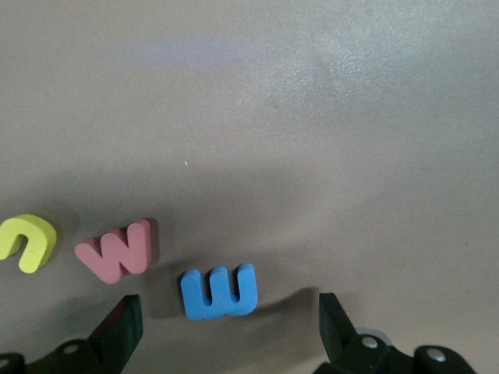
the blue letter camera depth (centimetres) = 14.7
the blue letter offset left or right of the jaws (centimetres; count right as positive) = -0.5
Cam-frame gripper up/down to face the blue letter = up
